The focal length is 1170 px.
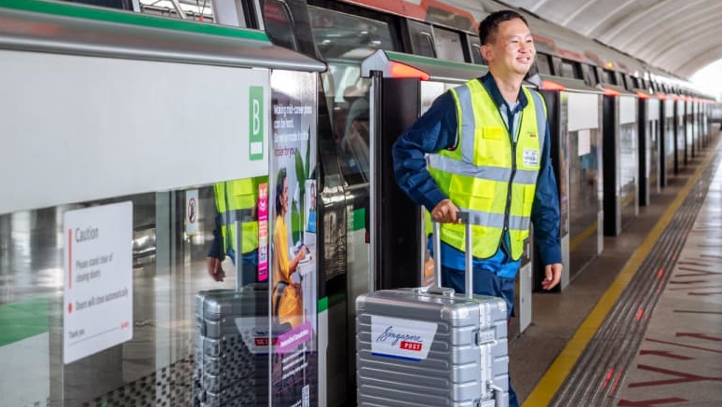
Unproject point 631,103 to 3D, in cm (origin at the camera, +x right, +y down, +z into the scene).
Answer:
(349, -129, 1522)

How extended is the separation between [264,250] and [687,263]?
356 inches

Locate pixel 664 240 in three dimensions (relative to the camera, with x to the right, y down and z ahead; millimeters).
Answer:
(3528, 434, 13701)

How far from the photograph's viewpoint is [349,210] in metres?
5.62

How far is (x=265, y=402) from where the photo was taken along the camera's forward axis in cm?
345

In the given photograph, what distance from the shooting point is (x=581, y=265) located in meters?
11.4

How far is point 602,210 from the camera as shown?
1273cm

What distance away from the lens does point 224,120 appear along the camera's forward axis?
2.99 metres

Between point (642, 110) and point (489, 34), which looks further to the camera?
point (642, 110)

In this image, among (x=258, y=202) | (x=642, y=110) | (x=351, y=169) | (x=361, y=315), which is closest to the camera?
(x=258, y=202)

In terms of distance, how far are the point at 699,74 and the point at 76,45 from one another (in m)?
69.6

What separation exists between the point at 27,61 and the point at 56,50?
0.26 ft

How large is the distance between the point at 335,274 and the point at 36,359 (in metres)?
2.87

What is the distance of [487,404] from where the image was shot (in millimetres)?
4229

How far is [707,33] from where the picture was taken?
4447cm

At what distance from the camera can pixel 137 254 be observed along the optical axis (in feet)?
9.10

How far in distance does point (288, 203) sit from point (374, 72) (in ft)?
5.28

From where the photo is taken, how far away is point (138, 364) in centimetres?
289

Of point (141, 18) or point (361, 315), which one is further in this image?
point (361, 315)

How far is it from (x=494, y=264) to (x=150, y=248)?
2.04 metres

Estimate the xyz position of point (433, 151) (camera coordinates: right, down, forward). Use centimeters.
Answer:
(28, -20, 458)

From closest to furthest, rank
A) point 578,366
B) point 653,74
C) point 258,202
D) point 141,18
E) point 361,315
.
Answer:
1. point 141,18
2. point 258,202
3. point 361,315
4. point 578,366
5. point 653,74

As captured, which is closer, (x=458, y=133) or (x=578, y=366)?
(x=458, y=133)
